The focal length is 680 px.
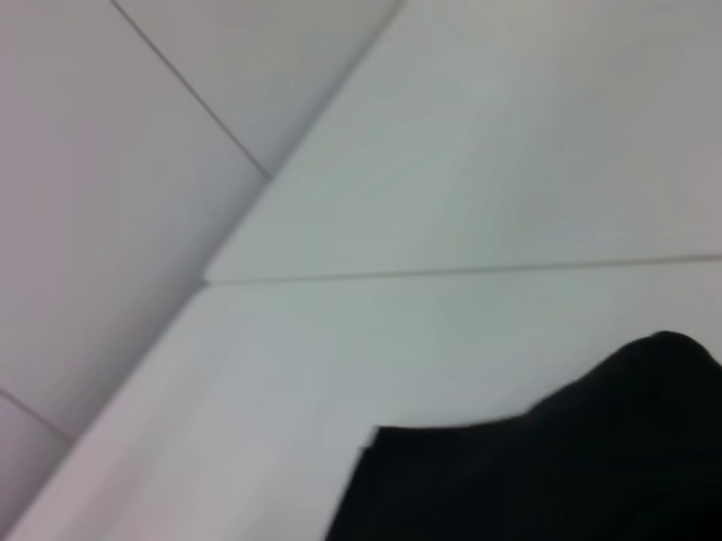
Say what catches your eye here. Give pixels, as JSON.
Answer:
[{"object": "shirt", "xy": [565, 475]}]

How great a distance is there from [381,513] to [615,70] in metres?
0.396

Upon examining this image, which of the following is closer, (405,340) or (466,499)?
(466,499)

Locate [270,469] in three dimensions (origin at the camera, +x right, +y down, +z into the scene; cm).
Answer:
(-6.8, 13.6, 47.4)

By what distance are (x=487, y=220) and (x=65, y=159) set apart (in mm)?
473

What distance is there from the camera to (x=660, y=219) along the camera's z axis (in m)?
0.412

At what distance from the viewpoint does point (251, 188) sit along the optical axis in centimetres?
88.2

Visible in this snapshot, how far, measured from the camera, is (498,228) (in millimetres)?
506

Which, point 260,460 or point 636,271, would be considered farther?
point 260,460

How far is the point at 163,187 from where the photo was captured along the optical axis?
0.806 m

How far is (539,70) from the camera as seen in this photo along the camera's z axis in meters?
0.636

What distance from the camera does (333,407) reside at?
47.8cm

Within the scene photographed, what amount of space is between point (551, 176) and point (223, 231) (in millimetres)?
473

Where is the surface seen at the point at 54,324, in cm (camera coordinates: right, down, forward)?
(-33.6, 5.5, 74.1)

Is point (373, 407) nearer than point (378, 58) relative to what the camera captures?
Yes

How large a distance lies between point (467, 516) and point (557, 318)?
132 millimetres

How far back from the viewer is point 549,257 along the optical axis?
0.448 meters

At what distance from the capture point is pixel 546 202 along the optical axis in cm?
49.3
